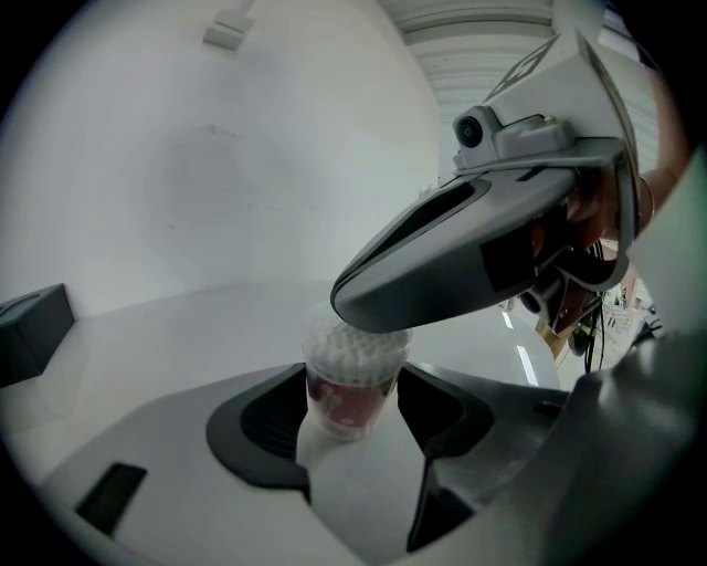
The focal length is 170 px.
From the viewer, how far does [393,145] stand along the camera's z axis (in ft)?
2.17

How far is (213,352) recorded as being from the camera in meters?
0.14

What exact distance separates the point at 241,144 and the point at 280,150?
91 millimetres

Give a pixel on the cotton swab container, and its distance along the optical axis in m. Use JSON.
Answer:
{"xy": [350, 388], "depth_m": 0.068}

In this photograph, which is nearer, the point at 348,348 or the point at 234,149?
the point at 348,348

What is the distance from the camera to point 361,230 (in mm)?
628

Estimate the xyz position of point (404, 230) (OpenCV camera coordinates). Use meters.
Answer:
(0.029, -0.030, 0.090)

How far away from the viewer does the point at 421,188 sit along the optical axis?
1078 mm

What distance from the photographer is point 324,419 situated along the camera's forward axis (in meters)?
0.08

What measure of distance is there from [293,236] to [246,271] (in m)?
0.14

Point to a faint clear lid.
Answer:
[323, 337]

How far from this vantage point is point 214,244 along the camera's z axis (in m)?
0.26

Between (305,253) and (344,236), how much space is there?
0.17 m

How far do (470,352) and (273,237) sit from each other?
431mm

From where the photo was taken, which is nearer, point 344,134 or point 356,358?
point 356,358

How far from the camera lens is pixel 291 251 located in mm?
409

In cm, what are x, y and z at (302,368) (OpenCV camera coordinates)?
(-2.6, 4.4, 7.8)

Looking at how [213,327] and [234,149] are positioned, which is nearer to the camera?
[213,327]

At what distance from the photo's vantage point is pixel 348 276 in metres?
0.07
